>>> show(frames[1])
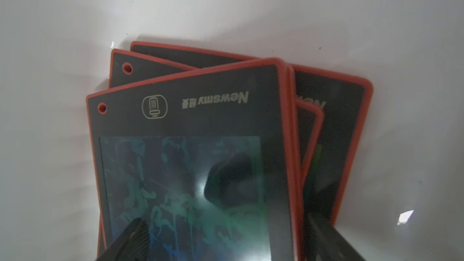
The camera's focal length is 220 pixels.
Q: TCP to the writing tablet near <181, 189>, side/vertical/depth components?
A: left 1.1cm / up 0.6cm / forward 1.3cm
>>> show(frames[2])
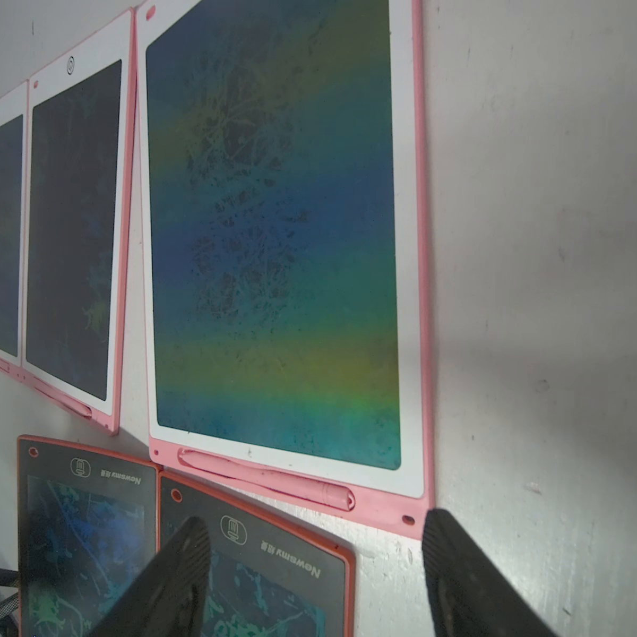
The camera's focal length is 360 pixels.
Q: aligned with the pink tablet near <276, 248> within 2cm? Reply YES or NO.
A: NO
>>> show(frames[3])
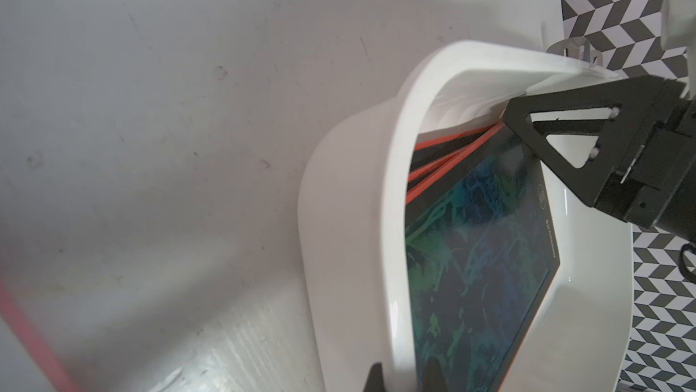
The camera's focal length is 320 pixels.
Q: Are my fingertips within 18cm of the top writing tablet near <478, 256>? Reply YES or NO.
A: YES
